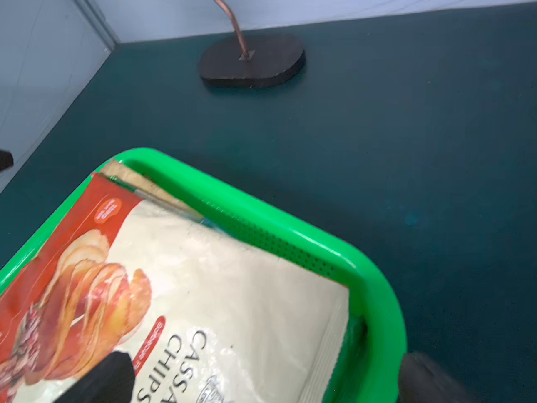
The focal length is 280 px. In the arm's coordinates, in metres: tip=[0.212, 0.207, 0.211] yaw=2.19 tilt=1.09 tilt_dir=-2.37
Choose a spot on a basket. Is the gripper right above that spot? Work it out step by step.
Basket: pixel (361, 394)
Spot straight below the gripper: (306, 391)
Offset right in the picture ~ 0.033 m
Offset up in the picture ~ 0.000 m
Picture right, in the arm's axes = (cos(yaw), sin(yaw)) = (cos(2.19), sin(2.19)) = (-0.580, 0.814)
Picture up, in the arm's axes = (-sin(yaw), cos(yaw)) = (-0.814, -0.580)
Move = offset right * picture right + offset up * picture up = 0.033 * (-0.580, 0.814) + 0.000 * (-0.814, -0.580) = (-0.019, 0.027) m
New position = tip + move = (0.212, 0.207) + (-0.019, 0.027) = (0.193, 0.234) m
Length of the move = sqrt((-0.019)**2 + 0.027**2) = 0.033 m
Lined up (within 0.02 m)? 0.033 >= 0.02, so no
